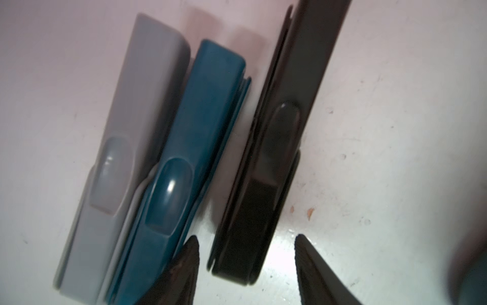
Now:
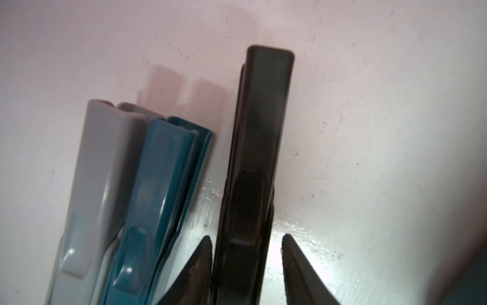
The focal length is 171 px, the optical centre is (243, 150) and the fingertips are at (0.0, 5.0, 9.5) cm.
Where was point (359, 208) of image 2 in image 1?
[390, 173]
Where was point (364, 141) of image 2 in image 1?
[400, 103]
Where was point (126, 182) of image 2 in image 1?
[166, 111]
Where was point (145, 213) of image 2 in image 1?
[187, 142]
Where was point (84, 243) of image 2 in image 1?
[118, 174]
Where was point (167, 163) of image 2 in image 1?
[215, 88]
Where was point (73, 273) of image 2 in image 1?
[102, 208]
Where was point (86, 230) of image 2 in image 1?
[121, 160]
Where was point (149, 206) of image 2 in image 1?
[192, 135]
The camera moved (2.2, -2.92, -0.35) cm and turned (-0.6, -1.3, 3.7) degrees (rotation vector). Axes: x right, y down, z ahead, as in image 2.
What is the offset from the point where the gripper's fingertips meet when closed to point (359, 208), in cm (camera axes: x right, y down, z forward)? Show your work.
Match in image 1: (390, 173)
Lens distortion: small
Corrected for the turn = (390, 173) rotated by (0.6, 1.3, -3.7) degrees = (398, 162)
Parallax in y = 162 − 208 = -46 px
Pixels from centre = 162 − 150 = 12 px
Depth = (focal length × move down − pixels from centre × move ahead) ÷ parallax = (171 × (-2.92) − 12 × (-0.35)) ÷ (-46) = (-499.32 − (-4.2)) ÷ (-46) = -495.12 ÷ (-46) = 10.8 cm
Right of the camera ≈ 7.4 cm
Down from the camera ≈ 3.5 cm
From the fingertips = (right, down, depth) − fingertips = (7.4, 3.5, 10.8) − (0.0, 5.0, 9.5) = (7.4, -1.5, 1.3) cm
Between the fingers? no
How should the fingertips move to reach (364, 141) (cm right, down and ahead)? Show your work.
Match in image 1: (400, 103)
Lens distortion: small
Corrected for the turn = (400, 103) rotated by (0.6, 1.3, -3.7) degrees = (404, 90)
Parallax in y = 90 − 141 = -51 px
Pixels from centre = 90 − 150 = -60 px
Depth = (focal length × move down − pixels from centre × move ahead) ÷ parallax = (171 × (-2.92) − (-60) × (-0.35)) ÷ (-51) = (-499.32 − 21) ÷ (-51) = -520.32 ÷ (-51) = 10.2 cm
Right of the camera = (x − centre x) × depth ÷ focal length = (364 − 243) × 10.2 ÷ 171 = 7.2 cm
Down from the camera = (y − centre y) × depth ÷ focal length = (141 − 150) × 10.2 ÷ 171 = -0.5 cm
From the fingertips = (right, down, depth) − fingertips = (7.2, -0.5, 10.2) − (0.0, 5.0, 9.5) = (7.2, -5.5, 0.7) cm
Between the fingers? no
